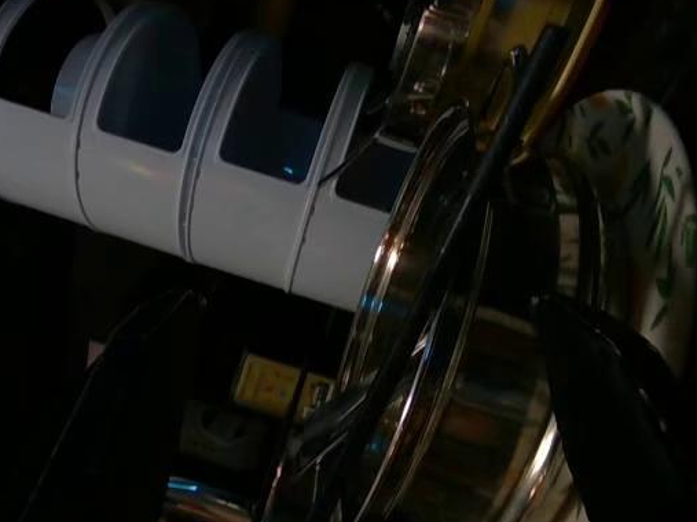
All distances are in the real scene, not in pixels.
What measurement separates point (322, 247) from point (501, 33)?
26.2 cm

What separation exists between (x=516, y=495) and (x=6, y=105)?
479mm

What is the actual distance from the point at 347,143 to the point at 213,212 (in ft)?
0.42

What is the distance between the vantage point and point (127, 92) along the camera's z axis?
1.534 feet

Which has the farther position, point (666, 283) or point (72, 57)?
point (72, 57)

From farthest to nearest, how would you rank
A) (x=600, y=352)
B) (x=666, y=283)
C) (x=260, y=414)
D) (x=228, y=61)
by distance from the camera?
(x=260, y=414) > (x=228, y=61) > (x=666, y=283) > (x=600, y=352)

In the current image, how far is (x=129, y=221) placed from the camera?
490 millimetres

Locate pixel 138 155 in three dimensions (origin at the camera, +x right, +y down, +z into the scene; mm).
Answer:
(-175, -88, 455)

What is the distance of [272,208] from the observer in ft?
1.55

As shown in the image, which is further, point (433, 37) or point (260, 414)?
point (260, 414)

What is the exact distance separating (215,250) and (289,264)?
6.9 cm

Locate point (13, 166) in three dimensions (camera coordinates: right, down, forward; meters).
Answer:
(-0.289, -0.082, 0.467)

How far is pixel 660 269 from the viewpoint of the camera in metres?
0.14

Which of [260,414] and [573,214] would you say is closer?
[573,214]

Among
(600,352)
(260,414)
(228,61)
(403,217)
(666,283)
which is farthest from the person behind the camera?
(260,414)

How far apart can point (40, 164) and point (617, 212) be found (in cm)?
45.9

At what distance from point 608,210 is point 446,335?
68mm

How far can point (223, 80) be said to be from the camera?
45.4 cm

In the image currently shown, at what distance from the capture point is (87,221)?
19.97 inches

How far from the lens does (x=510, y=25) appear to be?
252mm

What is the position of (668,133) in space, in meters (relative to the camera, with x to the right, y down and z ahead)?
(0.088, -0.035, 0.154)

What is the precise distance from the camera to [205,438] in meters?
0.64

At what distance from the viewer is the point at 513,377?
0.14 metres
